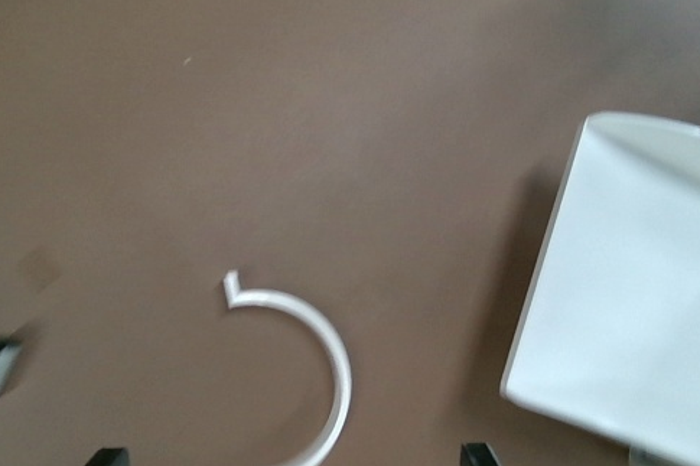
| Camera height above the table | 48.7 cm |
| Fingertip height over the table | 31.8 cm |
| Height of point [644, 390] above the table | 3.9 cm |
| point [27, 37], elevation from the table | 0.0 cm |
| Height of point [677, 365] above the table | 3.9 cm |
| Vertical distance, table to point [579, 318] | 4.5 cm |
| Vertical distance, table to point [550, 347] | 4.4 cm |
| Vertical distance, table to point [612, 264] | 4.6 cm |
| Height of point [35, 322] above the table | 0.0 cm |
